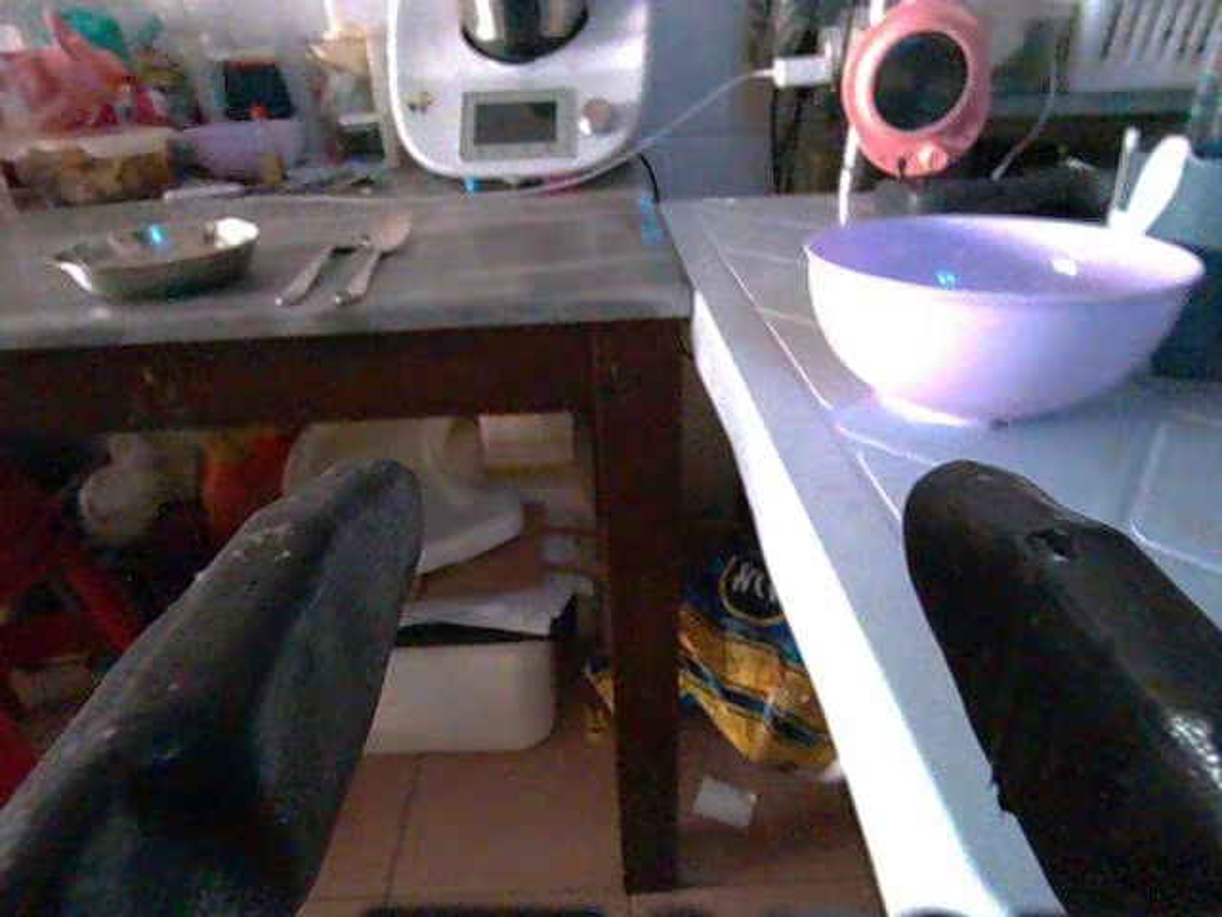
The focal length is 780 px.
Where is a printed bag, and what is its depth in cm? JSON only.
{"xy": [737, 661], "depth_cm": 90.3}
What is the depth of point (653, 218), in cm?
66.4
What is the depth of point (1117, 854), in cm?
6.2
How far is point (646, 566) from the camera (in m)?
0.630
